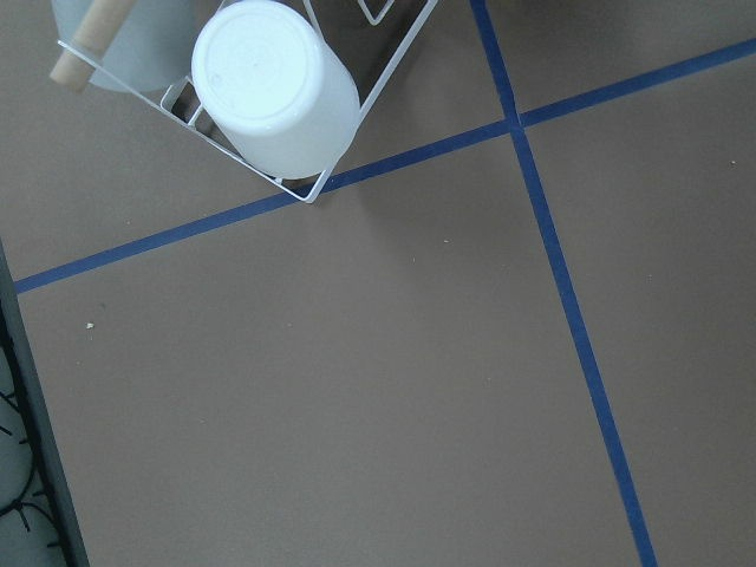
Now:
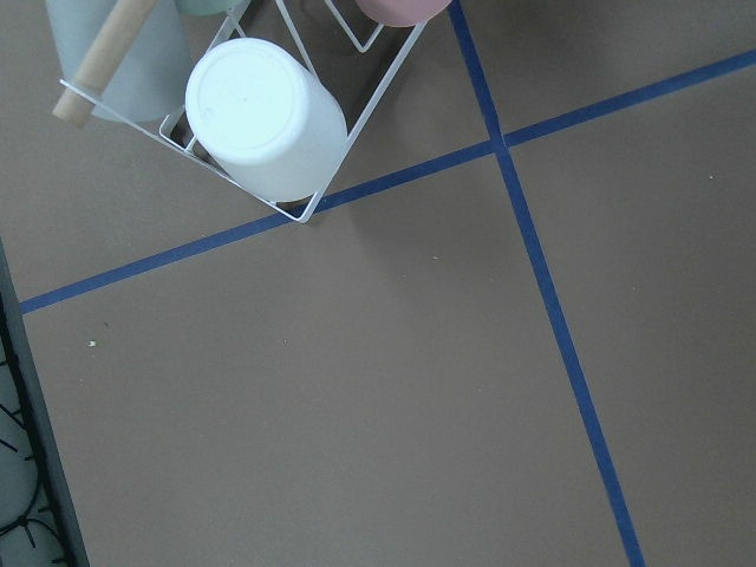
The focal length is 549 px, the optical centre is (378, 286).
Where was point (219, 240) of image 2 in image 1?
[221, 220]
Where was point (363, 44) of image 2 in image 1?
[374, 16]
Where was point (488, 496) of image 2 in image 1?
[496, 487]
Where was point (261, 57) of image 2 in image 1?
[273, 19]
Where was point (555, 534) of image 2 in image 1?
[565, 526]
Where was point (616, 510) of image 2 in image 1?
[627, 503]
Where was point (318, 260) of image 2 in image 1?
[324, 242]
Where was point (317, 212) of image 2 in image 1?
[324, 192]
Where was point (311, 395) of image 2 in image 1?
[315, 381]
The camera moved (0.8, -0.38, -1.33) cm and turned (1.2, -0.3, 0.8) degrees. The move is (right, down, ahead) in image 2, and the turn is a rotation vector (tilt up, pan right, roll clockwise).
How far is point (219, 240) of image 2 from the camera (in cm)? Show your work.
Match in image 1: (221, 220)
Lens distortion: small
Corrected for the turn = (221, 220) rotated by (-1.2, 0.3, -0.8) degrees = (224, 234)
Disparity in y = 234 − 240 = -6 px, too small to triangulate
Depth by eye ≈ 41.9 cm
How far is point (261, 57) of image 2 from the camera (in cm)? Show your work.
Match in image 1: (273, 19)
Lens distortion: small
Corrected for the turn = (273, 19) rotated by (-1.2, 0.3, -0.8) degrees = (273, 35)
Disparity in y = 35 − 57 = -22 px
Pixels from centre = 35 − 286 = -251 px
Depth = (focal length × move down − pixels from centre × move ahead) / disparity = (549 × (-0.38) − (-251) × (-1.33)) / (-22) = (-208.62 − 333.83) / (-22) = -542.45 / (-22) = 24.7 cm
